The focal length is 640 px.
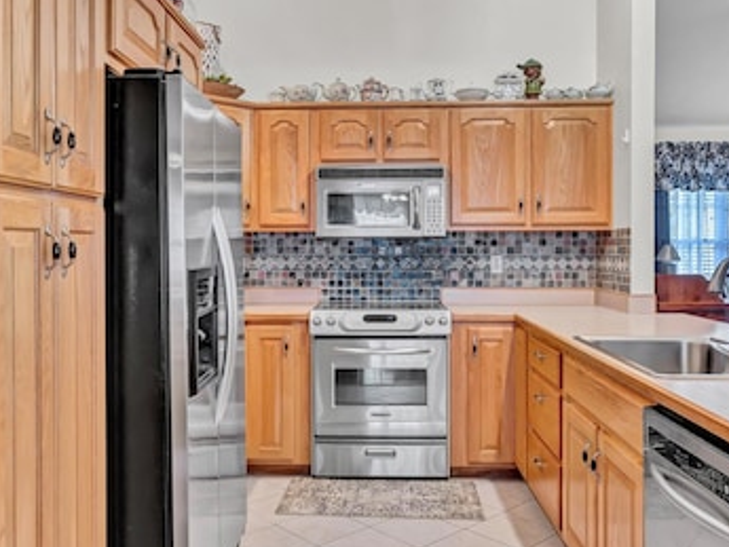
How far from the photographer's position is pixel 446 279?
3.97 metres

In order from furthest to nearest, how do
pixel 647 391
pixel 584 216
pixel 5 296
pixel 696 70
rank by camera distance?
pixel 696 70
pixel 584 216
pixel 647 391
pixel 5 296

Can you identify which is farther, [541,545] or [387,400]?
[387,400]

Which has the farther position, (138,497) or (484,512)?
(484,512)

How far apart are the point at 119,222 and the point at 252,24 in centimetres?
269

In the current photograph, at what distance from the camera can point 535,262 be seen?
395 centimetres

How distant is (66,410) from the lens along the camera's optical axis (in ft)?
4.58

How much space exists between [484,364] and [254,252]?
5.19 ft

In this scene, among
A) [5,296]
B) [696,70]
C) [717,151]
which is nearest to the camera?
[5,296]

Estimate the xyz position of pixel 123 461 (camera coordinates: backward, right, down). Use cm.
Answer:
(-171, -65, 51)

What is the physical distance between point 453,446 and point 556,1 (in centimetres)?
272

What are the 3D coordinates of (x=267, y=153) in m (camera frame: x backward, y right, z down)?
(-3.66, -0.57, -0.70)

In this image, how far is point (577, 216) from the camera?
11.9ft

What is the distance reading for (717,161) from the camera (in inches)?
269

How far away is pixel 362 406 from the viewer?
11.1 feet

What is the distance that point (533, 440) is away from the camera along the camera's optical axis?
3.04m

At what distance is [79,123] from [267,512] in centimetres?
214

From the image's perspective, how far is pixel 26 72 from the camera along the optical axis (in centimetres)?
121

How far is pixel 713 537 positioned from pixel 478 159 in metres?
2.60

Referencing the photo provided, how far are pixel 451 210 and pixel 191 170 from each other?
212 cm

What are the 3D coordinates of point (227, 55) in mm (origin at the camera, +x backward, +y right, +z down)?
(-3972, -868, -1373)

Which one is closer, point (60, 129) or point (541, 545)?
point (60, 129)

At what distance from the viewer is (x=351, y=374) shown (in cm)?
338
